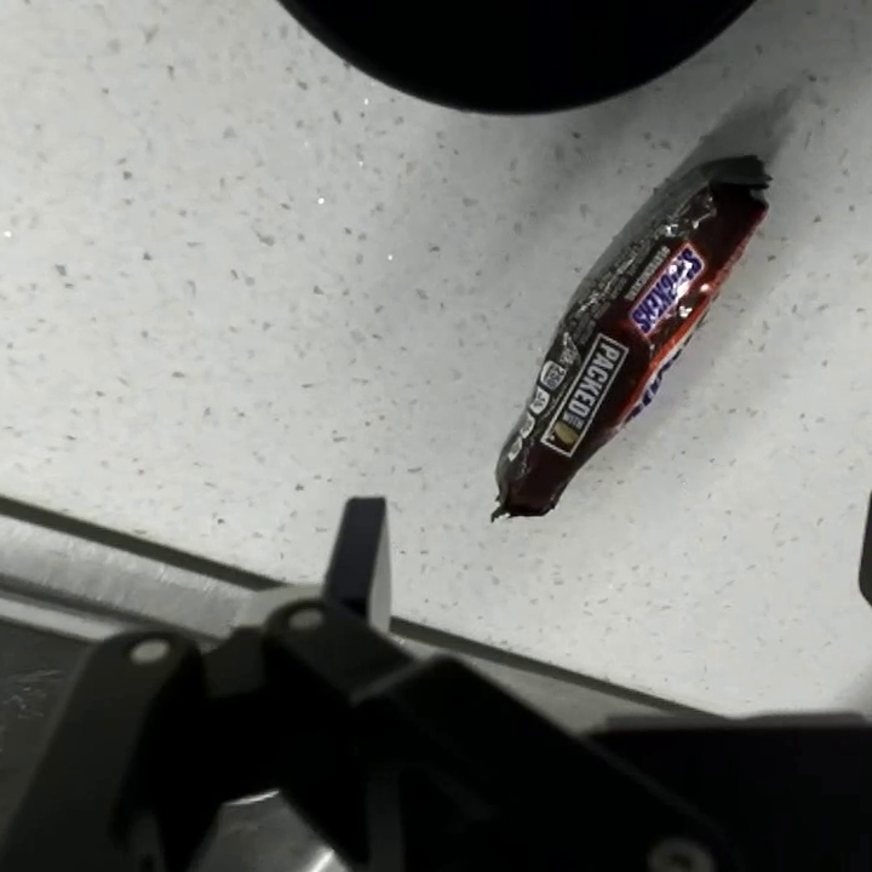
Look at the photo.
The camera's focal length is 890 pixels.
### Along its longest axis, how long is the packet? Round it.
0.12 m

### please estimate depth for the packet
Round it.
0.24 m

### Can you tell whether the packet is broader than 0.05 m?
No

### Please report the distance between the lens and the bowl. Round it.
0.17 m

